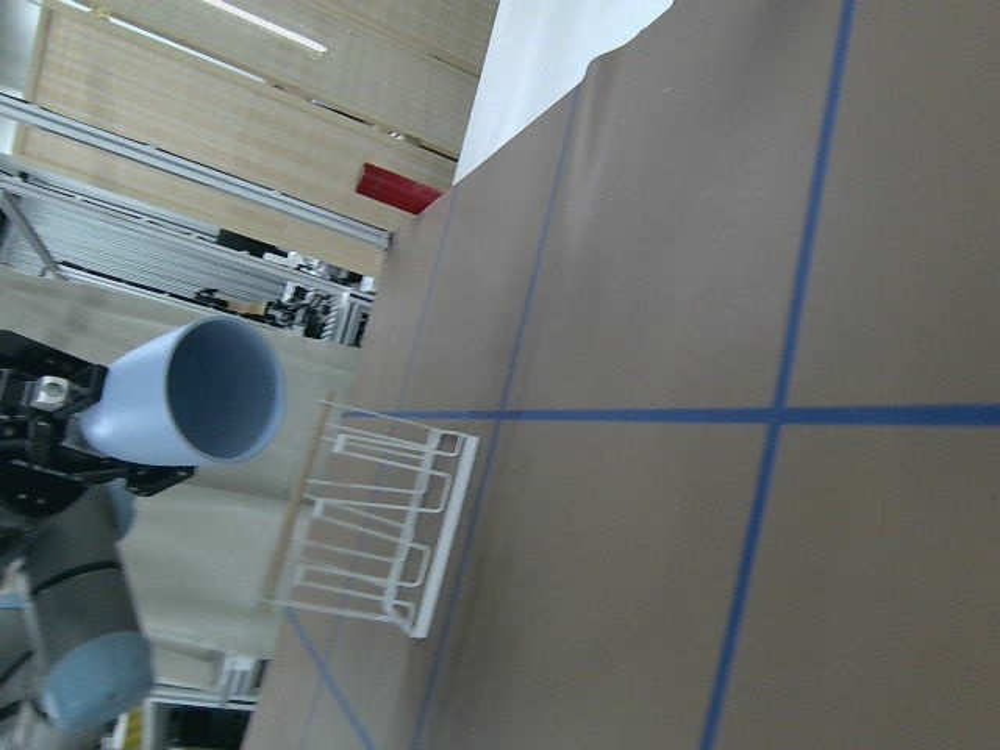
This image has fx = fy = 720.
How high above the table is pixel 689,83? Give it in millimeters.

around 0 mm

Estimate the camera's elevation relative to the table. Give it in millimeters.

around 319 mm

